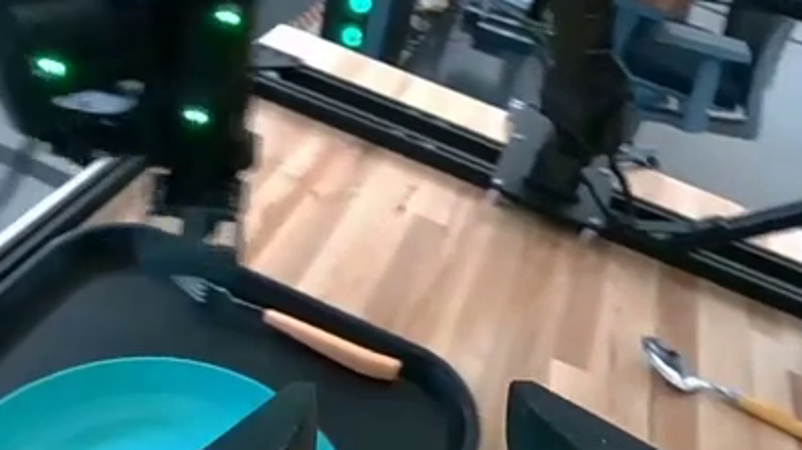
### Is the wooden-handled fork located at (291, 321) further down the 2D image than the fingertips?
no

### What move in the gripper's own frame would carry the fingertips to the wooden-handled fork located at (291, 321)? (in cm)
6.5 cm to the left, 13.6 cm down, 38.1 cm forward

